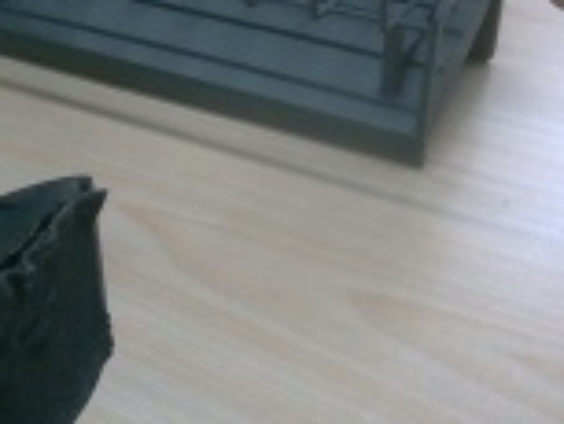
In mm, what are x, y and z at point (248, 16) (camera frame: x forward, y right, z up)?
(338, -13, 83)

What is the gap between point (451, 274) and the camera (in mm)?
247

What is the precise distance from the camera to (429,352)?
223 millimetres

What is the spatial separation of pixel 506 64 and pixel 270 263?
170 millimetres

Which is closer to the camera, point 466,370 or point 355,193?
point 466,370

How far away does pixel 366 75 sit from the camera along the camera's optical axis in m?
0.31

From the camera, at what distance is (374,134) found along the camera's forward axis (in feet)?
0.97

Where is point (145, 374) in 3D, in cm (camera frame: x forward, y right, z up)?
(22.0, -3.5, -4.3)

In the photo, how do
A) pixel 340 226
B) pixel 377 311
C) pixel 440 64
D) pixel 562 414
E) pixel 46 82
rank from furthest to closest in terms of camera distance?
1. pixel 46 82
2. pixel 440 64
3. pixel 340 226
4. pixel 377 311
5. pixel 562 414

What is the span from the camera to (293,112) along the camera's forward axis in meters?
0.31

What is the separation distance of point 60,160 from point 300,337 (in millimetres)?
122

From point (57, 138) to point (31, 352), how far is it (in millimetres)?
240

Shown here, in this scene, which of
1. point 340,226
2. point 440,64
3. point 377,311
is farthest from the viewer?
point 440,64

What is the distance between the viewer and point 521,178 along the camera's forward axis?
0.937ft

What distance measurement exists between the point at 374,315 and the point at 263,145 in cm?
9.6

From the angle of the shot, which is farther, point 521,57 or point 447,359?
point 521,57

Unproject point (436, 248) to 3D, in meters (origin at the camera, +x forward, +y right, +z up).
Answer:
(0.257, 0.051, -0.012)

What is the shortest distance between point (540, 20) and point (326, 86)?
0.15 m

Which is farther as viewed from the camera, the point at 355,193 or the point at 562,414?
the point at 355,193

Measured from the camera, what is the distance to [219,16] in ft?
1.11

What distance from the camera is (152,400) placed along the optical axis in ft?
0.70

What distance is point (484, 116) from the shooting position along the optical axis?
1.053ft

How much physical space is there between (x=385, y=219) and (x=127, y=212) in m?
0.09
